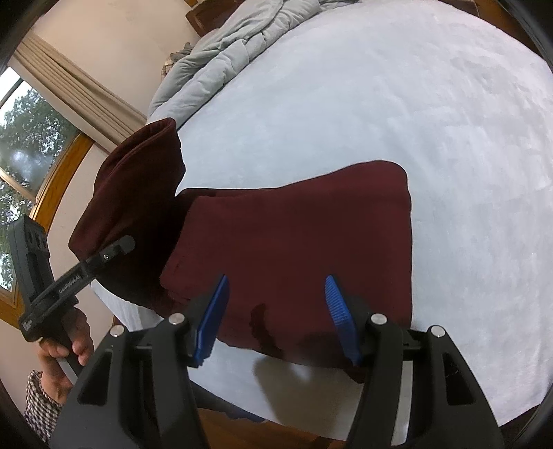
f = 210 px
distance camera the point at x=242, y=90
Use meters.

0.569m.

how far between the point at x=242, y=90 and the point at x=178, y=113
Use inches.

11.4in.

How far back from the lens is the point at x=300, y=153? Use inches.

11.0in.

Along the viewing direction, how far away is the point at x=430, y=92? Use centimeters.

19.3cm.

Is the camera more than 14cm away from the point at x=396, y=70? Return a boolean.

True

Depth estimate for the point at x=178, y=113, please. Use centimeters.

66.9cm.

